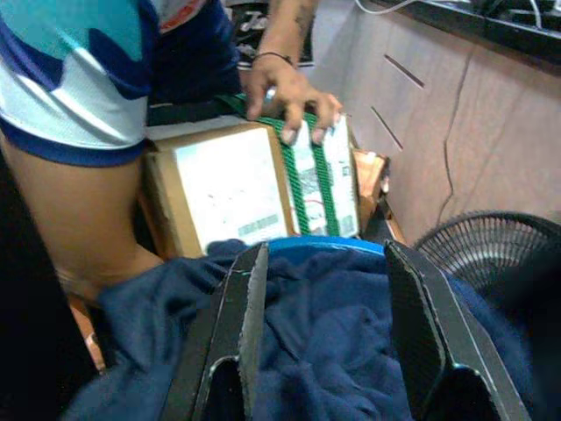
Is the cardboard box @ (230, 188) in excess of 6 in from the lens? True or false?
True.

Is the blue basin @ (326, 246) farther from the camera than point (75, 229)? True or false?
True.

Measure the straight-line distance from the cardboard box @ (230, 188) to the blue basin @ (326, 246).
11.0 cm.

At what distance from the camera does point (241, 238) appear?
36.7 cm.

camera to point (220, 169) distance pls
34.2 cm.

